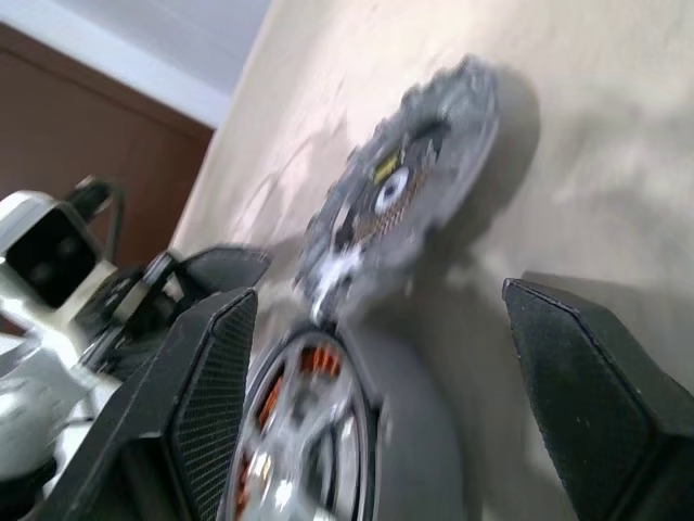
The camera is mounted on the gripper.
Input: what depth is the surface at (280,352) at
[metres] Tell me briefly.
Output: Measured from the camera, the surface at (280,352) is 0.153 metres away.
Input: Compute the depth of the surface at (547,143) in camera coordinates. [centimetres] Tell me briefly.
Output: In this image, the depth of the surface at (547,143) is roughly 11.6 centimetres.
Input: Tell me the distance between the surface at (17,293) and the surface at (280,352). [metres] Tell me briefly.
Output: From the surface at (17,293) to the surface at (280,352) it is 0.141 metres.
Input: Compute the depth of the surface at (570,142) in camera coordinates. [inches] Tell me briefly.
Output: The surface at (570,142) sits 4.4 inches from the camera.
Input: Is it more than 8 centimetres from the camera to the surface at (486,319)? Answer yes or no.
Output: yes
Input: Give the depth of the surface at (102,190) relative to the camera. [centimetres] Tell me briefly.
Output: In this image, the depth of the surface at (102,190) is roughly 24.1 centimetres.
